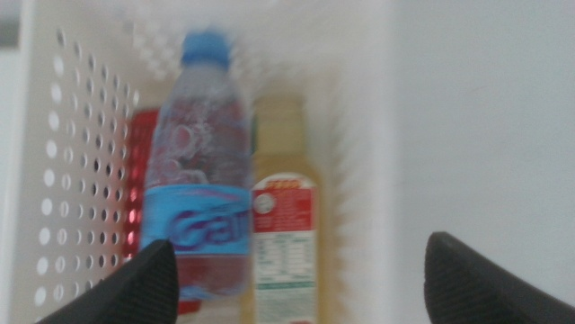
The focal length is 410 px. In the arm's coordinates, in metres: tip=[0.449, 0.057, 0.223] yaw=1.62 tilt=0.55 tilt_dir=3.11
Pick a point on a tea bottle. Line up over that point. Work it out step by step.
Tea bottle: at (287, 224)
Where the gripper would land: (285, 252)
Offset right in the image ~ 0.001 m
Offset up in the image ~ 0.017 m
Image right, in the arm's axes = (cos(yaw), sin(yaw)) = (cos(1.62), sin(1.62)) = (-0.049, 0.999)
Image up, in the arm's axes = (-sin(yaw), cos(yaw)) = (-0.999, -0.049)
Move = offset right * image right + offset up * image up = 0.001 * (-0.049, 0.999) + 0.017 * (-0.999, -0.049) = (-0.017, 0.000) m
Goal = tip + move = (0.449, 0.057) + (-0.017, 0.000) = (0.432, 0.057) m
Distance to move = sqrt((-0.017)**2 + 0.000**2) = 0.017 m
Already lined up (within 0.02 m)? 0.017 < 0.02, so yes
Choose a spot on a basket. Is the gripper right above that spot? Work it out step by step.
Basket: at (54, 180)
Where the gripper would land: (285, 252)
Offset right in the image ~ -0.125 m
Offset up in the image ~ 0.042 m
Image right, in the arm's axes = (cos(yaw), sin(yaw)) = (cos(1.62), sin(1.62)) = (-0.049, 0.999)
Image up, in the arm's axes = (-sin(yaw), cos(yaw)) = (-0.999, -0.049)
Move = offset right * image right + offset up * image up = -0.125 * (-0.049, 0.999) + 0.042 * (-0.999, -0.049) = (-0.036, -0.127) m
Goal = tip + move = (0.449, 0.057) + (-0.036, -0.127) = (0.413, -0.070) m
Distance to move = sqrt((-0.036)**2 + (-0.127)**2) = 0.132 m
Lined up (within 0.02 m)? 0.132 >= 0.02, so no
